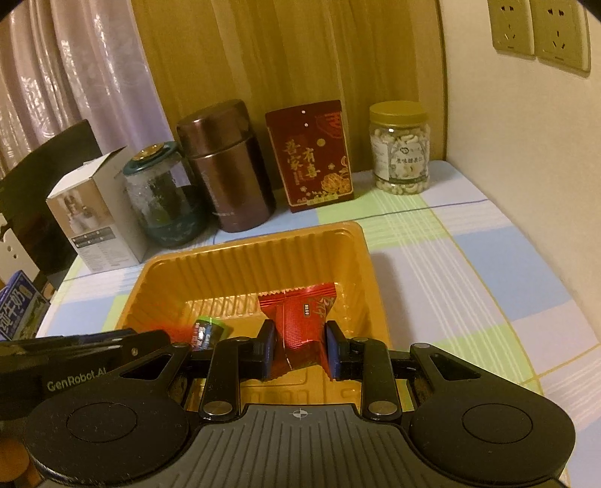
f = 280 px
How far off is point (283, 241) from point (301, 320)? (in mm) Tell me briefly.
Going straight from point (301, 320) to point (283, 241) covers 173 millimeters.
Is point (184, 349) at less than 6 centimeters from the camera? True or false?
false
